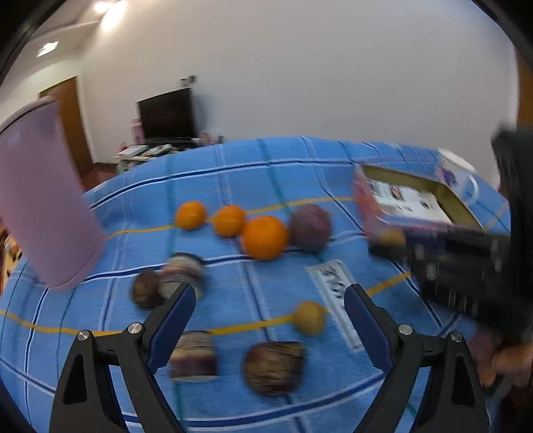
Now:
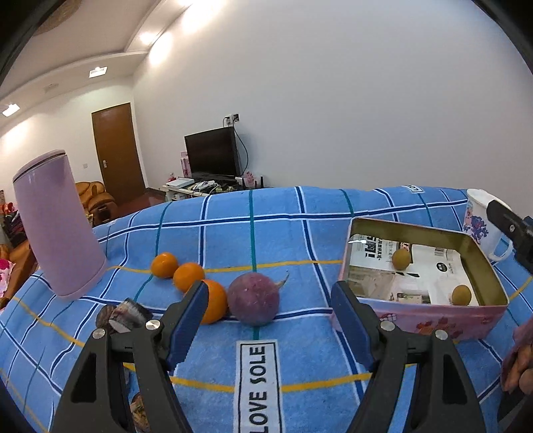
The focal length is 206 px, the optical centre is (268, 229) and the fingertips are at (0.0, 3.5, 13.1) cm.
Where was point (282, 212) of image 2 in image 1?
[294, 157]
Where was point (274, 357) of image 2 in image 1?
[344, 273]
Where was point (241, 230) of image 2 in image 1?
[261, 174]
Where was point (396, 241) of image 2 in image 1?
[389, 185]
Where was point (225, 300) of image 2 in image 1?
[285, 233]
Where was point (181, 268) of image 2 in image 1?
[223, 211]
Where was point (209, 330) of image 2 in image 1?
[274, 265]
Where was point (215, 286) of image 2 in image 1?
[274, 221]
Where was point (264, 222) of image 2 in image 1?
[280, 166]
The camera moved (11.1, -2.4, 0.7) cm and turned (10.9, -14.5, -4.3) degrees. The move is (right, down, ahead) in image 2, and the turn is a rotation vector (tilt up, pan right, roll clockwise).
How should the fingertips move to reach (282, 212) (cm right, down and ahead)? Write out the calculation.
Same point in image 1: (294, 157)
Lens distortion: small
With the camera's turn undone = (294, 157) rotated by (-10.9, 14.5, 4.3) degrees = (352, 200)
Disparity in x = 352 - 282 = 70 px
Pixels from centre = 352 - 268 = 84 px
Depth = (focal length * move right - pixels from centre * move ahead) / disparity = (206 * 11.1 - 84 * 0.7) / 70 = (2286.6 - 58.8) / 70 = 2227.8 / 70 = 31.8 cm
Right of the camera = (x - centre x) * depth / focal length = (282 - 268) * 31.8 / 206 = 2.2 cm
Down from the camera = (y - centre y) * depth / focal length = (212 - 229) * 31.8 / 206 = -2.6 cm
From the fingertips = (right, down, depth) - fingertips = (2.2, -2.6, 31.8) - (0.0, 3.5, 13.1) = (2.2, -6.1, 18.7) cm
Between the fingers? no
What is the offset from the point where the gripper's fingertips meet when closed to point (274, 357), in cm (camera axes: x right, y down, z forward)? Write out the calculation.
Same point in image 1: (344, 273)
Lens distortion: noticeable, but triangulation still works here
With the camera's turn undone = (344, 273) rotated by (-10.9, 14.5, 4.3) degrees = (413, 336)
Disparity in x = 413 - 274 = 139 px
Pixels from centre = 413 - 268 = 145 px
Depth = (focal length * move right - pixels from centre * move ahead) / disparity = (206 * 11.1 - 145 * 0.7) / 139 = (2286.6 - 101.5) / 139 = 2185.1 / 139 = 15.7 cm
Right of the camera ≈ 0.5 cm
Down from the camera ≈ 11.4 cm
From the fingertips = (right, down, depth) - fingertips = (0.5, 11.4, 15.7) - (0.0, 3.5, 13.1) = (0.5, 7.9, 2.6) cm
Between the fingers? no
